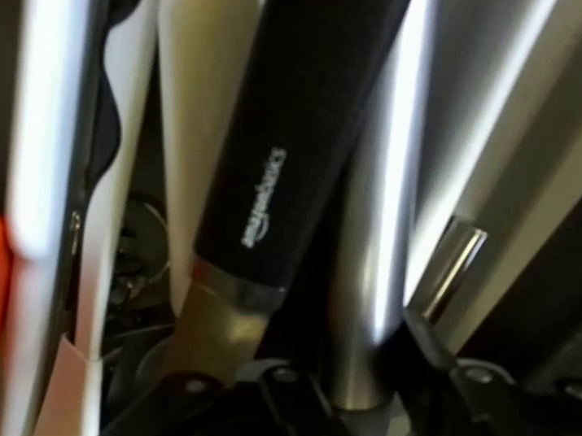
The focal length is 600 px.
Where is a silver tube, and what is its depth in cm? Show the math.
Location: (368, 278)
Edge pixels: (353, 409), (396, 36)
Span in the image = √((396 − 353)² + (409 − 36)²) = 375 px
Real span ≈ 9.1 cm
Distance from the camera = focal length × real span ÷ span in the image = 600 × 9.1 ÷ 375 = 14.6 cm
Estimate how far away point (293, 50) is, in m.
0.12
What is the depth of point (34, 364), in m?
0.20
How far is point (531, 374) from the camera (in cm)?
15.2
